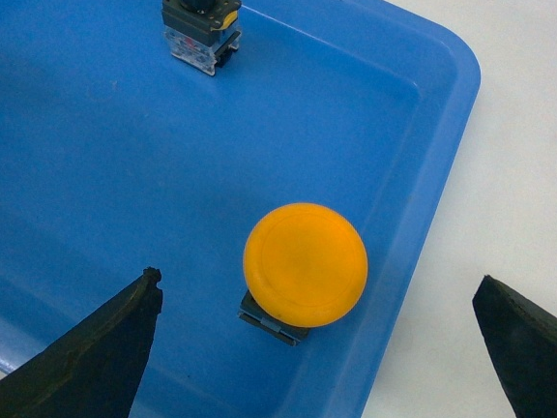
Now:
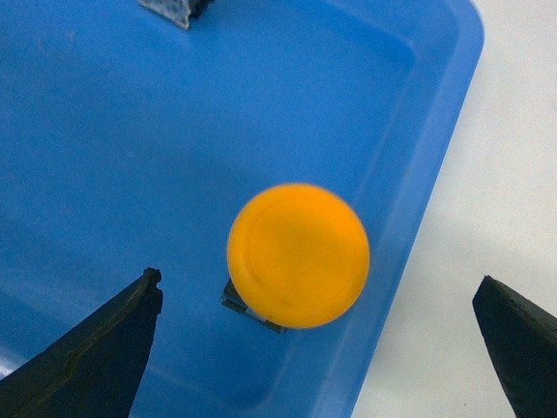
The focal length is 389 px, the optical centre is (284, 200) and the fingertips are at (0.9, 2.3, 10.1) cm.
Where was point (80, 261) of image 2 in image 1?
[114, 279]
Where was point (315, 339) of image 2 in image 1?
[325, 353]
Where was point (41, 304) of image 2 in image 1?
[79, 316]
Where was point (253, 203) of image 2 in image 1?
[266, 218]
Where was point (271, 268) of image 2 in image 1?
[280, 273]
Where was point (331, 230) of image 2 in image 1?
[334, 243]
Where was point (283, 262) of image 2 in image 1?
[291, 268]
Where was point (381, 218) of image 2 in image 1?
[386, 242]
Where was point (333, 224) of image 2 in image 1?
[336, 238]
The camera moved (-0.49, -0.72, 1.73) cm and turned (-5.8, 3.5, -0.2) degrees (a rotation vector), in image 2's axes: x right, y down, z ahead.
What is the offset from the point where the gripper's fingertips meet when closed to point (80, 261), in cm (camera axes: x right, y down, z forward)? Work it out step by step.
Same point in image 1: (114, 279)
Lens distortion: small
Without the rotation = (114, 279) rotated by (5.8, -3.5, 0.2) degrees = (88, 240)
Parallax in y = 240 - 261 = -21 px
Pixels from centre = 240 - 200 = 40 px
Depth = (focal length * move down - pixels from centre * move ahead) / parallax = (389 * (-0.72) - 40 * 1.73) / (-21) = (-280.08 - 69.2) / (-21) = -349.28 / (-21) = 16.6 cm
Right of the camera = (x - centre x) * depth / focal length = (80 - 284) * 16.6 / 389 = -8.7 cm
Down from the camera = (y - centre y) * depth / focal length = (261 - 200) * 16.6 / 389 = 2.6 cm
From the fingertips = (right, down, depth) - fingertips = (-8.7, 2.6, 16.6) - (0.9, 2.3, 10.1) = (-9.6, 0.3, 6.5) cm
Would the fingertips close on that exact spot? no
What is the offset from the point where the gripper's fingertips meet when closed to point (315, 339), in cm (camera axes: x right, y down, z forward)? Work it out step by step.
Same point in image 1: (325, 353)
Lens distortion: small
Without the rotation = (325, 353) rotated by (5.8, -3.5, 0.2) degrees = (300, 309)
Parallax in y = 309 - 339 = -30 px
Pixels from centre = 309 - 200 = 109 px
Depth = (focal length * move down - pixels from centre * move ahead) / parallax = (389 * (-0.72) - 109 * 1.73) / (-30) = (-280.08 - 188.57) / (-30) = -468.65 / (-30) = 15.6 cm
Right of the camera = (x - centre x) * depth / focal length = (315 - 284) * 15.6 / 389 = 1.2 cm
Down from the camera = (y - centre y) * depth / focal length = (339 - 200) * 15.6 / 389 = 5.6 cm
From the fingertips = (right, down, depth) - fingertips = (1.2, 5.6, 15.6) - (0.9, 2.3, 10.1) = (0.3, 3.3, 5.5) cm
Would the fingertips close on that exact spot? no
